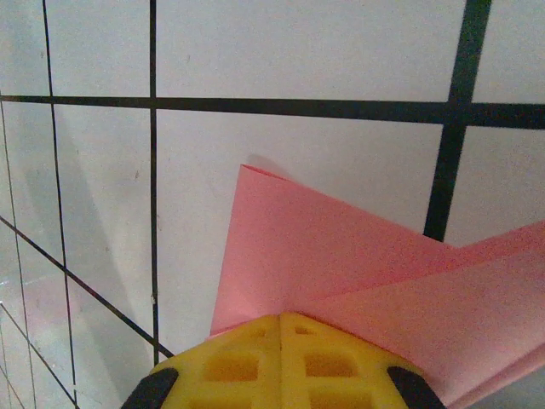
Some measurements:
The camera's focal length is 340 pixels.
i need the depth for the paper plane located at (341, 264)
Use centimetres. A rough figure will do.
8 centimeters

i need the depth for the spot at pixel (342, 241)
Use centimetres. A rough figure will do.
8 centimeters

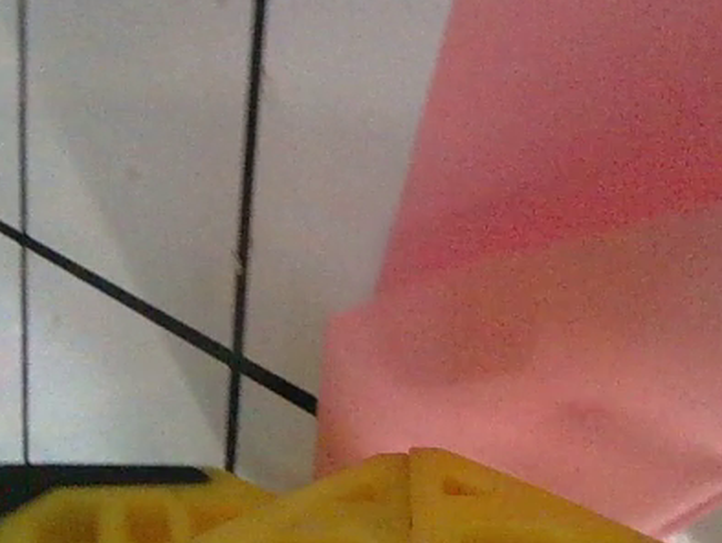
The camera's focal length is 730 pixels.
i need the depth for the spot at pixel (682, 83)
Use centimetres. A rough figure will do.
8 centimeters

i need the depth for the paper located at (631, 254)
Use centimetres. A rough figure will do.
9 centimeters

